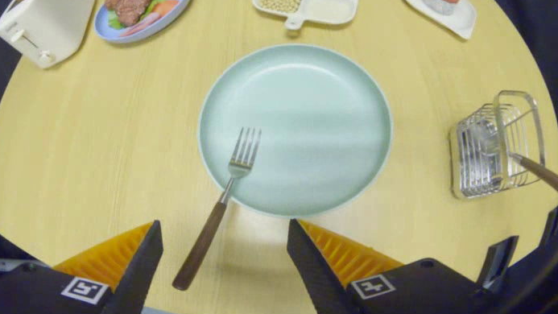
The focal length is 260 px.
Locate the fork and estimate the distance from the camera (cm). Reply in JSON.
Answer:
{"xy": [216, 209], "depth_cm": 22.2}

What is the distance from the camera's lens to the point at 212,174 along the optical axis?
9.86 inches

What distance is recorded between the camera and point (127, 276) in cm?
8.4

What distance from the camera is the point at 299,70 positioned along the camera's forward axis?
11.83 inches

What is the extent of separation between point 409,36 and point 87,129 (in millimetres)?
508

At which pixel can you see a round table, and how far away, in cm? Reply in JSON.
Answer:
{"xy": [93, 139], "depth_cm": 29.2}

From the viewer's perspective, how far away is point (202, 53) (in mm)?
323

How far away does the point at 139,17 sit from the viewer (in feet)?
1.093

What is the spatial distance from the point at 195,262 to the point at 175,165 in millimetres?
144

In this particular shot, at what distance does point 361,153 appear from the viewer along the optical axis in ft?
0.896

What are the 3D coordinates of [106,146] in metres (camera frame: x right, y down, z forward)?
(-0.225, -0.008, 0.290)

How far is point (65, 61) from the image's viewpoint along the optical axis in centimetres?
33.6

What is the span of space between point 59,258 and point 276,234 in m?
0.314

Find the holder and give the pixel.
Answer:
(498,144)

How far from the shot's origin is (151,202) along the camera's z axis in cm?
27.1

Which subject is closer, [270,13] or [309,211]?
[309,211]

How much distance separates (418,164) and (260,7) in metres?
0.330

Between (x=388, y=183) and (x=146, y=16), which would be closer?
(x=388, y=183)

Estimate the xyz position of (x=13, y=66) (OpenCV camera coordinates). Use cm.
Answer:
(-67.2, -22.9, 35.2)
